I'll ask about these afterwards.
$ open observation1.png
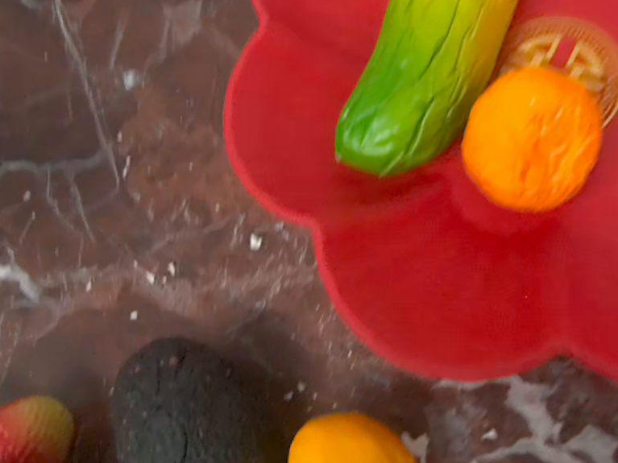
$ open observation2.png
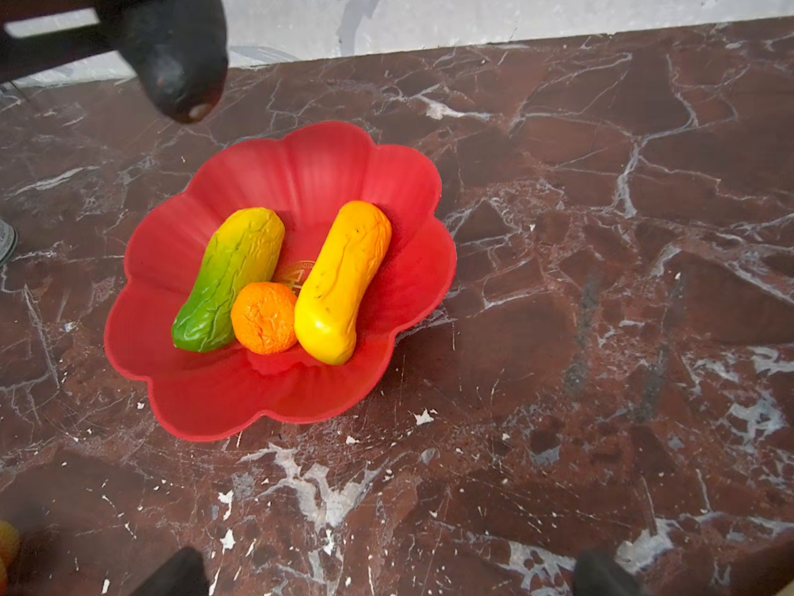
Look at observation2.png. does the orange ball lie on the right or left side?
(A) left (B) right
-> A
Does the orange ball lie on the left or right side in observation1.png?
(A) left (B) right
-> B
